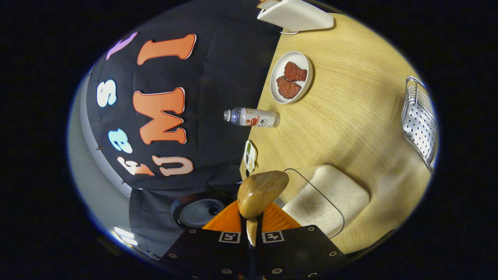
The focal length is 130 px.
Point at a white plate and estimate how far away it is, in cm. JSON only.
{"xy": [294, 56], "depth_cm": 29.5}
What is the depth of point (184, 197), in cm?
32.9
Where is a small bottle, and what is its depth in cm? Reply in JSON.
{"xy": [244, 117], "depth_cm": 39.7}
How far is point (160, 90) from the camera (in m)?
0.47
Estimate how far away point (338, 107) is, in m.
0.21
